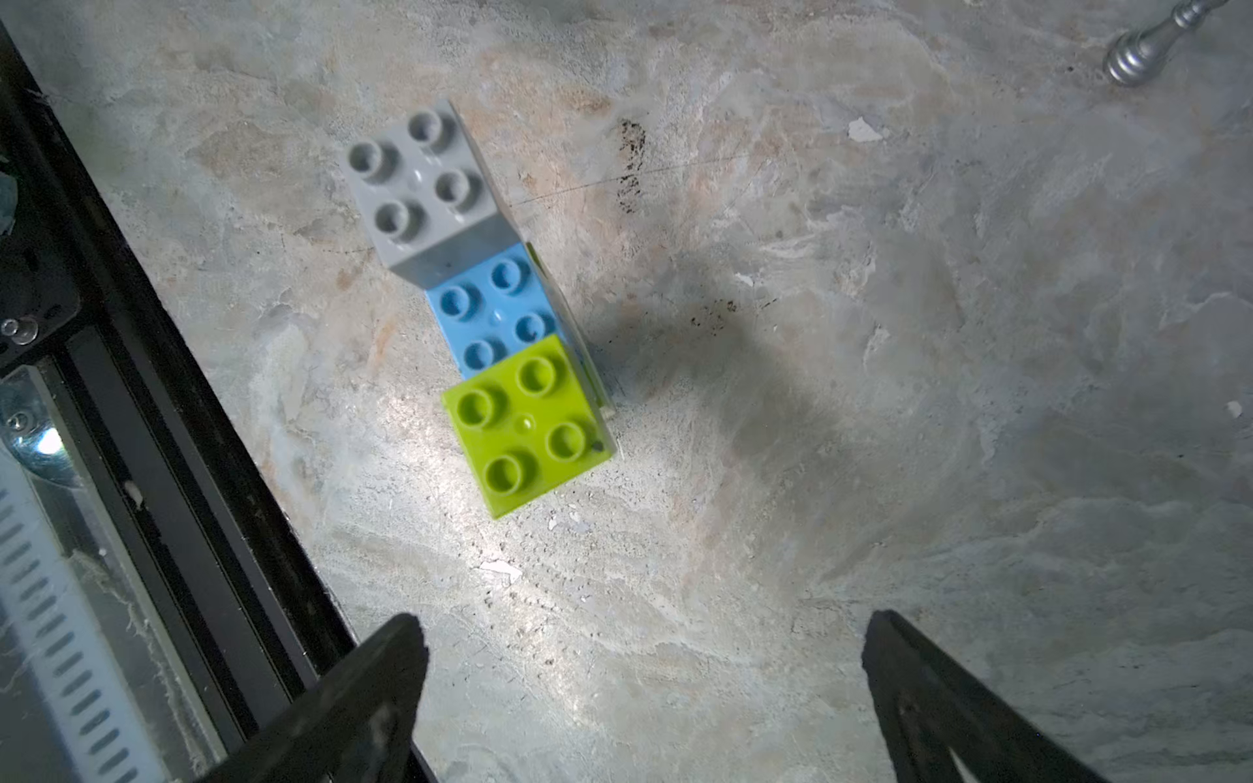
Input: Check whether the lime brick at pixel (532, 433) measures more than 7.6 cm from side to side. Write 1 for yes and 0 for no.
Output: 0
